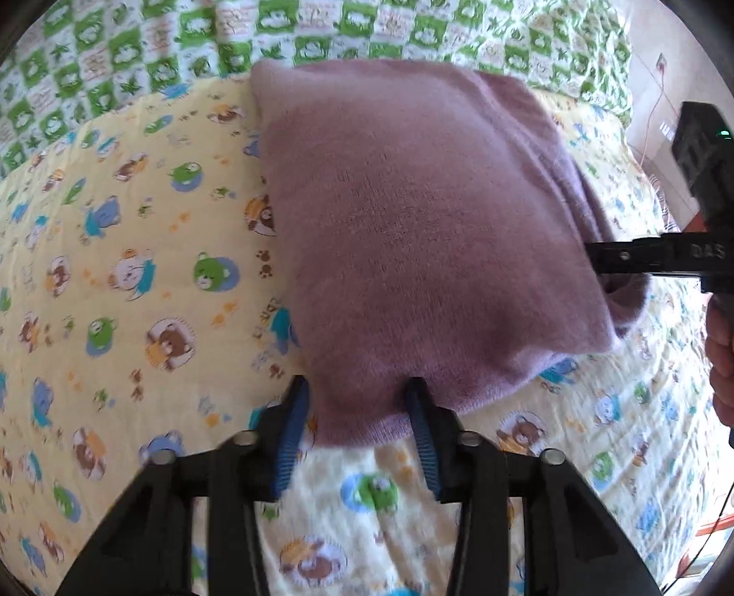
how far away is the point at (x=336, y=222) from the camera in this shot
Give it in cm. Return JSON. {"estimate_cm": 11.8}
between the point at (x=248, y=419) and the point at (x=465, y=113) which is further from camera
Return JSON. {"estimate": "point at (x=465, y=113)"}
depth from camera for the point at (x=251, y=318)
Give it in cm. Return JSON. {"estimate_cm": 13.7}
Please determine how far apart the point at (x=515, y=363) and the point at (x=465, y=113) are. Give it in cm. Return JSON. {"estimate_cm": 15.2}
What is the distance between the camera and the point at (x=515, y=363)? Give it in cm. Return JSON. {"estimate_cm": 11.0}
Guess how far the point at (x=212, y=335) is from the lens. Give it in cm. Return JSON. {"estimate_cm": 12.9}
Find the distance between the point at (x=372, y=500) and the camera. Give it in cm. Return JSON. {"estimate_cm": 10.9}
